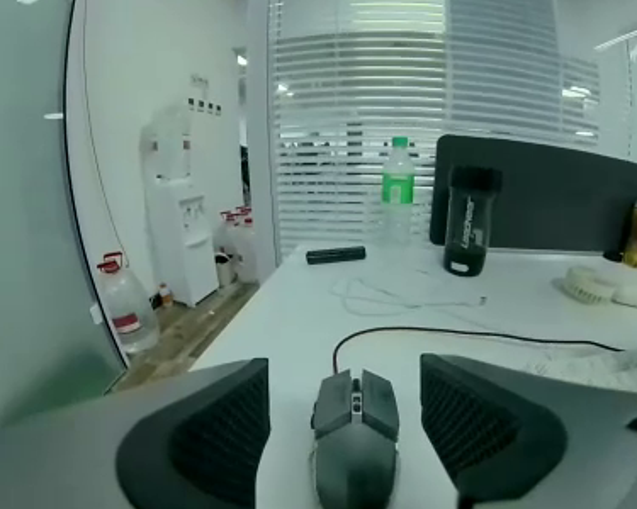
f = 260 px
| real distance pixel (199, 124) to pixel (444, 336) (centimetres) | 230.4 |
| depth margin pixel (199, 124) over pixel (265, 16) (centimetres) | 145.9 |
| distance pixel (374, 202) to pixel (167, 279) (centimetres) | 165.8 |
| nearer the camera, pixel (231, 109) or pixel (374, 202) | pixel (374, 202) |
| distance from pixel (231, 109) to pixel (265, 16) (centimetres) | 220.1 |
